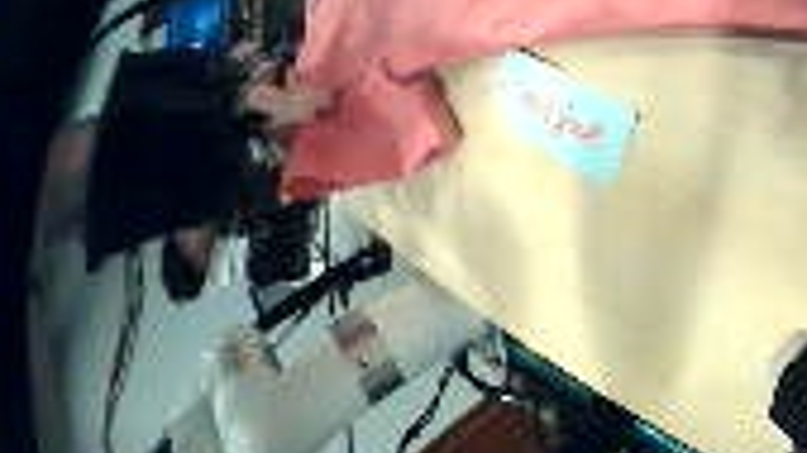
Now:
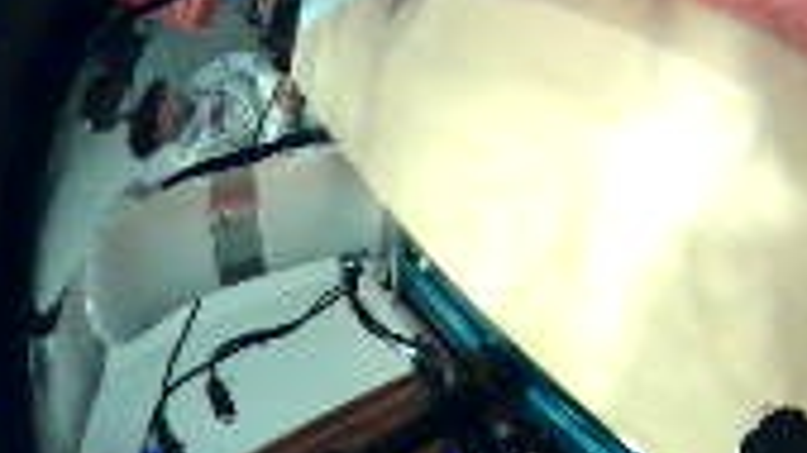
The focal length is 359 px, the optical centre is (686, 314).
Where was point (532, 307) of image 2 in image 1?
[648, 398]
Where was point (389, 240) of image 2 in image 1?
[491, 331]
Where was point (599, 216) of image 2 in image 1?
[683, 363]
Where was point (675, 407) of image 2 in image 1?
[739, 443]
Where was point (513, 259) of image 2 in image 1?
[631, 376]
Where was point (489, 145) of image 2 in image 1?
[599, 316]
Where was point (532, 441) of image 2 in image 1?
[640, 452]
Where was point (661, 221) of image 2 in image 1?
[718, 369]
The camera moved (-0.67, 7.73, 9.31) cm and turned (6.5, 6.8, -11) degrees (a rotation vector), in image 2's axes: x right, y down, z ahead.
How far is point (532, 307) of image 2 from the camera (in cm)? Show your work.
Same point in image 1: (648, 398)
Lens distortion: small
Without the rotation = (648, 398) rotated by (-6.5, -6.8, 11) degrees = (582, 431)
Shift in y = 431 − 307 = 124 px
Pixels from centre = 431 − 314 = 117 px
Depth = (focal length × move down − pixels from centre × move ahead) ÷ shift = (359 × 7.73 − 117 × 9.31) ÷ 124 = (2775.07 − 1089.27) ÷ 124 = 1685.8 ÷ 124 = 13.6 cm
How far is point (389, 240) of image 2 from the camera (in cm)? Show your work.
Same point in image 1: (491, 331)
Lens distortion: too large to triangulate
Depth by eye ≈ 25.9 cm
